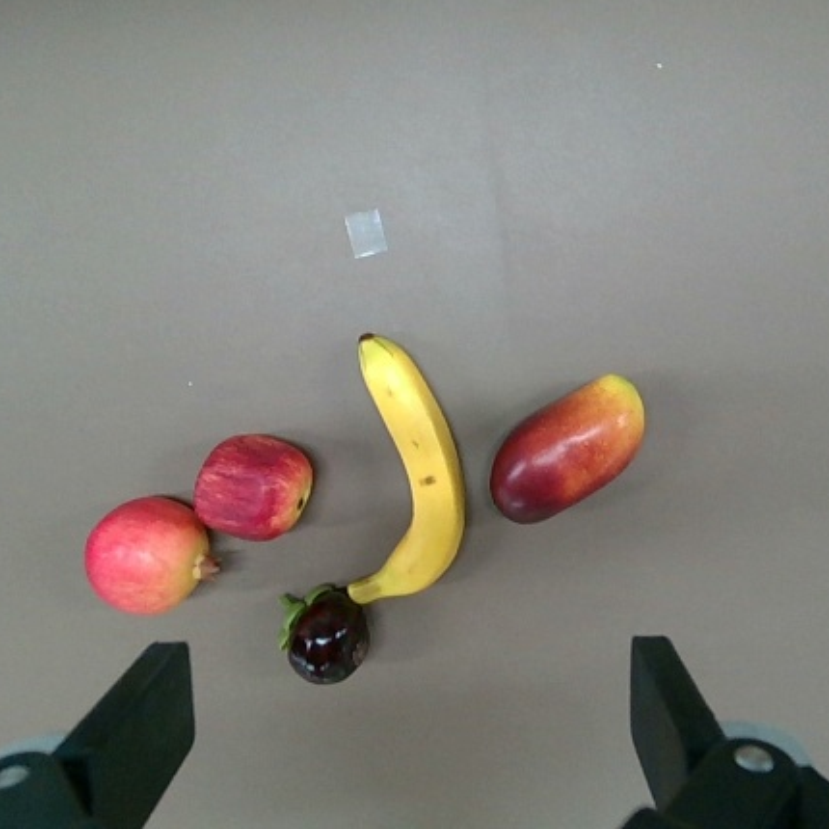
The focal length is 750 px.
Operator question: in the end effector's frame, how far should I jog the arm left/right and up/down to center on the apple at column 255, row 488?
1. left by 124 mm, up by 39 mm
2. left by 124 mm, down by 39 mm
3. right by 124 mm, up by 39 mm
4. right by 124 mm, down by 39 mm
2.
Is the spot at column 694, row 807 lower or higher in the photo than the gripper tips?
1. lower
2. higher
1.
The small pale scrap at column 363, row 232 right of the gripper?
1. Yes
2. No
2.
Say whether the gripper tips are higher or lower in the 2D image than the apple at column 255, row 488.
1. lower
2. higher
1.
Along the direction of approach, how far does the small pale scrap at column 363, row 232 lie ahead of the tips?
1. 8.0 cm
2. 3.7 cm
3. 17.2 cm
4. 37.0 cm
4.
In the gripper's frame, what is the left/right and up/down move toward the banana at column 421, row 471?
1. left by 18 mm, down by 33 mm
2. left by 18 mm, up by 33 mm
1.
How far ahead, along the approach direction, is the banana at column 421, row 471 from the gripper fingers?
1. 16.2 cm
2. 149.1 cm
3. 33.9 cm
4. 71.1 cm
3.
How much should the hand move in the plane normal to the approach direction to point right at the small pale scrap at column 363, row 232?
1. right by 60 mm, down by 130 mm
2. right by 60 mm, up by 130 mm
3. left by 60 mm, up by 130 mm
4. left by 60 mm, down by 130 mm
3.
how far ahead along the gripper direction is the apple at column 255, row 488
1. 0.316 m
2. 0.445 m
1.
